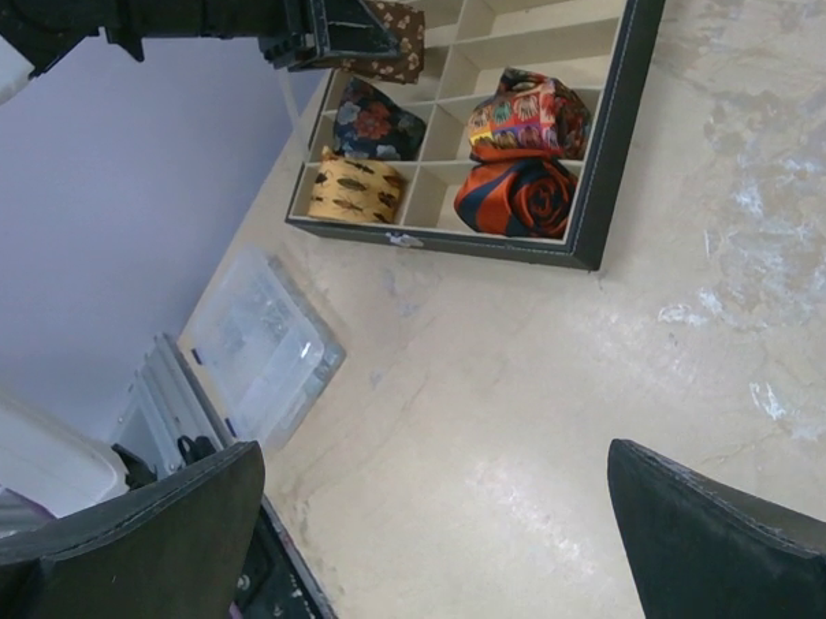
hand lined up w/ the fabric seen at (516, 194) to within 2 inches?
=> no
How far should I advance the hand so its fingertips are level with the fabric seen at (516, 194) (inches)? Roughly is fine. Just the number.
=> 11
